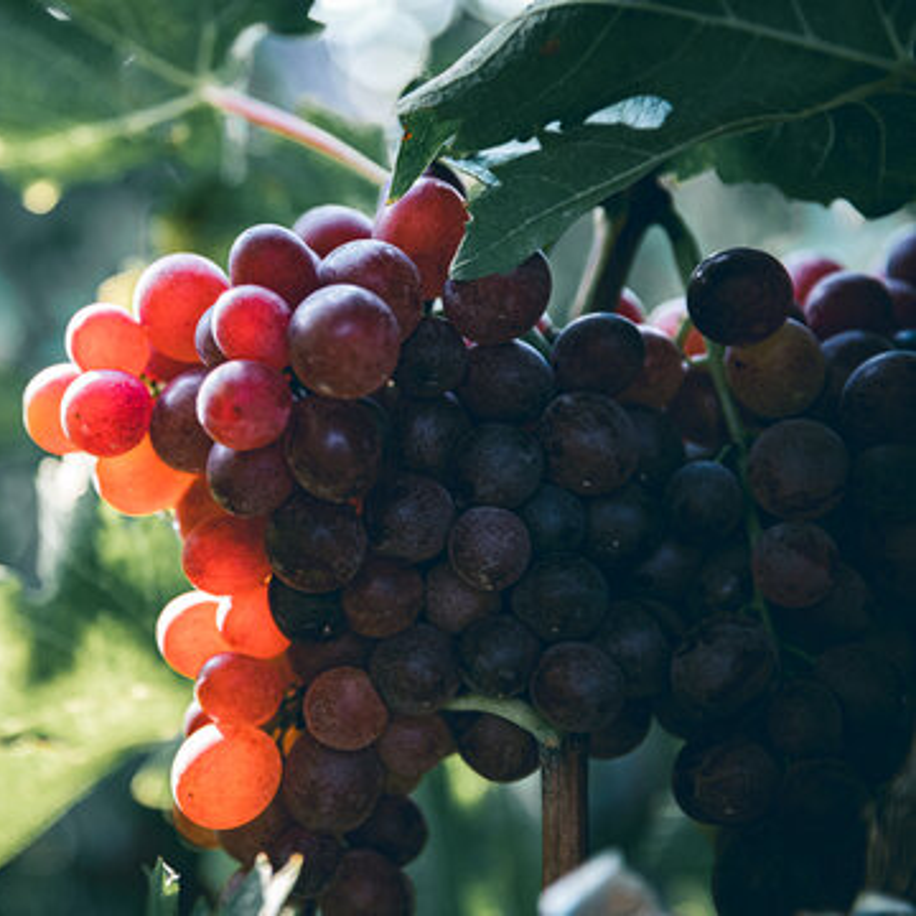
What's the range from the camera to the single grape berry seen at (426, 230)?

27.9cm

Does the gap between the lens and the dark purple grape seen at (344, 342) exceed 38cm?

no

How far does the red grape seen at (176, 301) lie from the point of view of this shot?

28.4cm

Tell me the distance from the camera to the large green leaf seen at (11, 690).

35.1cm

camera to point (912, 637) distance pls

28.1cm

